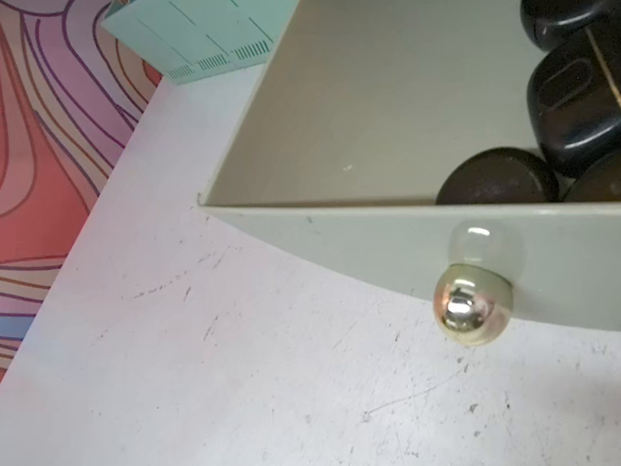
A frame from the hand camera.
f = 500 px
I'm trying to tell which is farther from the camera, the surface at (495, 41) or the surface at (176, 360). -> The surface at (176, 360)
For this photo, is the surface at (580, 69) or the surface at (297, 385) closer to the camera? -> The surface at (580, 69)
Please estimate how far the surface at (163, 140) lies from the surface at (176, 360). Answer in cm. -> ~31 cm
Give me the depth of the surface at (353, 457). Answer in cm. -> ~21 cm
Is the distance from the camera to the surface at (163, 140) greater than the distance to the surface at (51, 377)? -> Yep
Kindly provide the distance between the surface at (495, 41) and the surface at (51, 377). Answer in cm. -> ~49 cm
